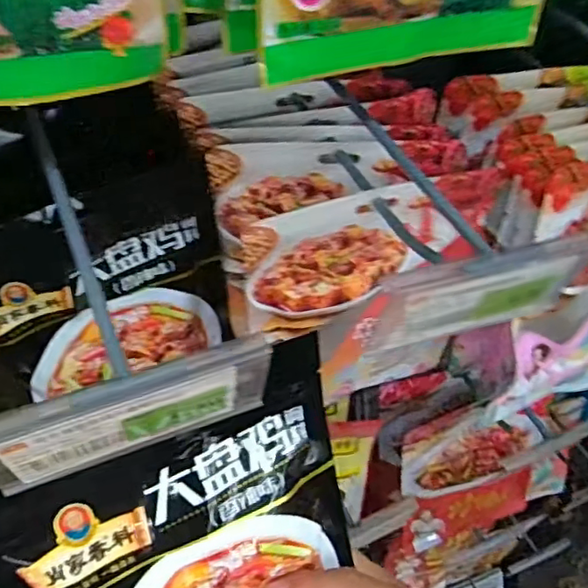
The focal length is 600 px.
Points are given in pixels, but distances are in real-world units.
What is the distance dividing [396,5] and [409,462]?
1.348ft

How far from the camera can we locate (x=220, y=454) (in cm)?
25.9

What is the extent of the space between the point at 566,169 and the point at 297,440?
19.7 centimetres

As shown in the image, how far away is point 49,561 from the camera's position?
0.230 meters

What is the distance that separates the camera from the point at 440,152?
0.346 metres

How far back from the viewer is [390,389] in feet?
1.762

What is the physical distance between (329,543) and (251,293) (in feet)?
0.457

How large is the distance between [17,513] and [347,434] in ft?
1.133

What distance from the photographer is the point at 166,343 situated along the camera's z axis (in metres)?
0.398

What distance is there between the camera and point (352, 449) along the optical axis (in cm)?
53.5

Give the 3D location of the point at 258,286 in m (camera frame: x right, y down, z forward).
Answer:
(-0.020, -0.002, 0.334)

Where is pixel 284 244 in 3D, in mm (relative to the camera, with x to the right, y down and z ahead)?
(-5, -24, 318)

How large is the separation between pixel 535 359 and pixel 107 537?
29.9 cm

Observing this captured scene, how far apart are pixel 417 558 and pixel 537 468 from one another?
232mm

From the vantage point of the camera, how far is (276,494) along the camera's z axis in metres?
0.273

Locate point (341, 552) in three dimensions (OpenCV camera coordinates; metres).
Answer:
(0.025, 0.138, 0.306)

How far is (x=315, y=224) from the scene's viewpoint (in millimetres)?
317

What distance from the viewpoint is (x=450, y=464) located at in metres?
0.580
